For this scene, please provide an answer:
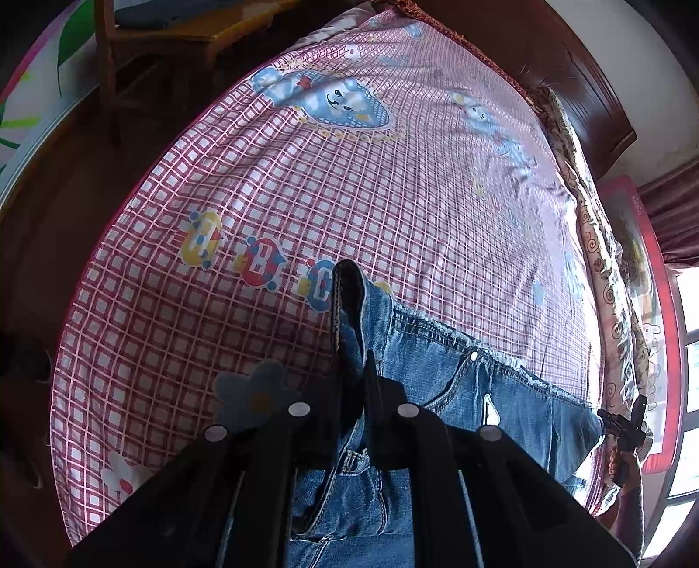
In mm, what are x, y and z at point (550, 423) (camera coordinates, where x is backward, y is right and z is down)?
(-246, 261, 168)

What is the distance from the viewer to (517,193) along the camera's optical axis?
1.254 feet

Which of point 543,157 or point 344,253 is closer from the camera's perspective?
point 344,253

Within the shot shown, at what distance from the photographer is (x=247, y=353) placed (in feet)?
0.500

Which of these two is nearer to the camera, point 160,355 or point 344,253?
point 160,355

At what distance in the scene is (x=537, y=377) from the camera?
10.02 inches

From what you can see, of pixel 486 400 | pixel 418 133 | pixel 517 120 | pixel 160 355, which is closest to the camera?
pixel 160 355

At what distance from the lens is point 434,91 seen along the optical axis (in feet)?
1.207

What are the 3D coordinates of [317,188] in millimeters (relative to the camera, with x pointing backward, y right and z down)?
(-204, -25, -85)

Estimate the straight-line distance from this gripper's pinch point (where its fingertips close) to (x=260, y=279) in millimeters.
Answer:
81

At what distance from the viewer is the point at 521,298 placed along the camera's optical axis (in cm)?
28.2

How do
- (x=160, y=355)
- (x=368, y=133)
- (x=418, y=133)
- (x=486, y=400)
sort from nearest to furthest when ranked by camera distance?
1. (x=160, y=355)
2. (x=486, y=400)
3. (x=368, y=133)
4. (x=418, y=133)

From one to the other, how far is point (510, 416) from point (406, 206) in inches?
9.12

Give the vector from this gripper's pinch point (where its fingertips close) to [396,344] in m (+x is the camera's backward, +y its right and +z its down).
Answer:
(-0.050, 0.032, 0.000)

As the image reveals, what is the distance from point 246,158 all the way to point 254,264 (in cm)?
9.2

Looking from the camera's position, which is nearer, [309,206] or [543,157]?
[309,206]

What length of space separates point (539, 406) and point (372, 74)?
49.9 cm

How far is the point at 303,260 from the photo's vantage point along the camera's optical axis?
18.4 centimetres

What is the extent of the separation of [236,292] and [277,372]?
5.6 cm

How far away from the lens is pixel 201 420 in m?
0.128

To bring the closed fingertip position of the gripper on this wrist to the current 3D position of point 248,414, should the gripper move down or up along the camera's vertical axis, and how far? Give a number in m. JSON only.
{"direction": "down", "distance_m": 0.038}

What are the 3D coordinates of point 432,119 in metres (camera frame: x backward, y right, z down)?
(-0.323, 0.123, -0.258)

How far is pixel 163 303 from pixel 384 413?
139mm

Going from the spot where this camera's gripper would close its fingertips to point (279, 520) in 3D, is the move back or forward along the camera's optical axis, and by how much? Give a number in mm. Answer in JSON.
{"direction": "back", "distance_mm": 91}

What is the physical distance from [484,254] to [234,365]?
10.32 inches

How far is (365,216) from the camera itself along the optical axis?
217mm

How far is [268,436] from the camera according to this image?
65mm
